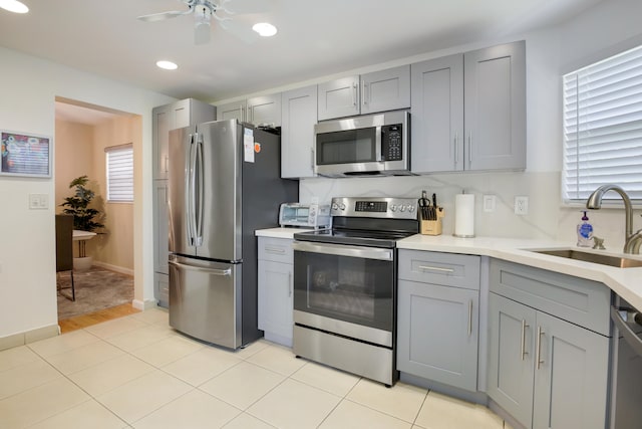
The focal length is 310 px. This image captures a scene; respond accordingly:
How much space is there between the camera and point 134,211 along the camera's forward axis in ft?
11.2

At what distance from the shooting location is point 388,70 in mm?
2312

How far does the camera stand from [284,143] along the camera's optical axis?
9.35 ft

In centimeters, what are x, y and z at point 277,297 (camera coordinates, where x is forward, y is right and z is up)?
(251, -35, -68)

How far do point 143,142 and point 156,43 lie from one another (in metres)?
1.30

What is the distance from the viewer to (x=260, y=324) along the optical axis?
2600mm

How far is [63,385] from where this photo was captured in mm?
1977

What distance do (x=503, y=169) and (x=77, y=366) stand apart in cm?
325

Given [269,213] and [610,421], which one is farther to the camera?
[269,213]

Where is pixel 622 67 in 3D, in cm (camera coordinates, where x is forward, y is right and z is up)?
(175, 171, 83)

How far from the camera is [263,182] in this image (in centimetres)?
268

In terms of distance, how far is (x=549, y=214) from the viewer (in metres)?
2.09

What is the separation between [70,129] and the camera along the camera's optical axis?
525cm

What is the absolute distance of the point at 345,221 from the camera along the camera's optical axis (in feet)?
9.00

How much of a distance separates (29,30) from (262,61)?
1629 mm

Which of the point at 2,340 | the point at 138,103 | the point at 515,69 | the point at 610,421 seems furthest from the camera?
the point at 138,103

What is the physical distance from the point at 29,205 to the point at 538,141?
396 centimetres

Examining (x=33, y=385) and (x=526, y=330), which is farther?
(x=33, y=385)

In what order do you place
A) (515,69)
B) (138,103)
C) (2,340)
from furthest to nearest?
1. (138,103)
2. (2,340)
3. (515,69)

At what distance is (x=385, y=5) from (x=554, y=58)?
3.96ft

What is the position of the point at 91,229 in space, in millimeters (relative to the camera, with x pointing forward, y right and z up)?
(5191, -3842, -252)

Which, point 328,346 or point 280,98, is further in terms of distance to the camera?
point 280,98

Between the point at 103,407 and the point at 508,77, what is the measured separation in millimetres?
3128
